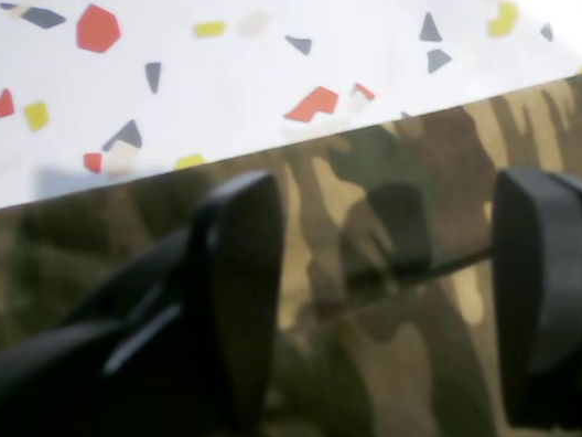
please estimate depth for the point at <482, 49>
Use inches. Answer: 7.2 in
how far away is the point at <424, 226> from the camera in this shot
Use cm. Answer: 16.7 cm
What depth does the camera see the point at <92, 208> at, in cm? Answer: 16.6 cm
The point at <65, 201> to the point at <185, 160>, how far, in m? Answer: 0.033 m
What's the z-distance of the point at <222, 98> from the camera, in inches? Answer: 7.2 in
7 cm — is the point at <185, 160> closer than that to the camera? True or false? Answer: false
